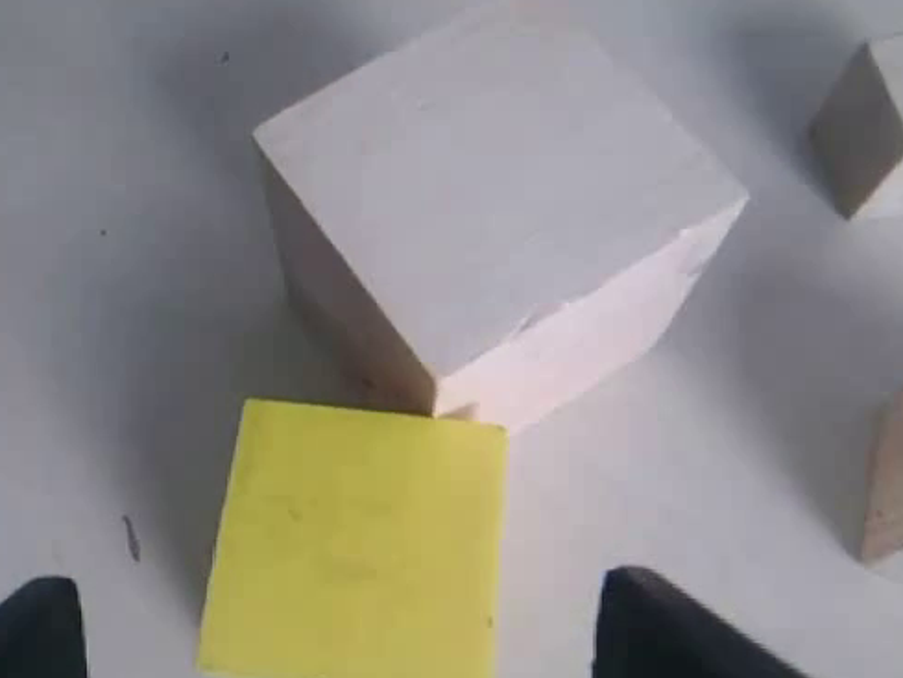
lateral move to align with the medium wooden cube seen at <868, 126> = Right: 157 mm
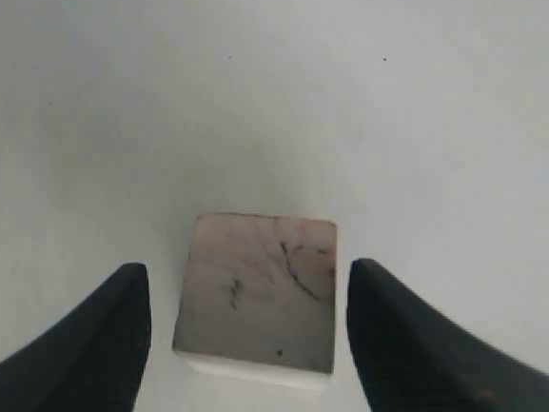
lateral move to align with the large pale wooden cube seen at <256, 319> = Right: 2 mm
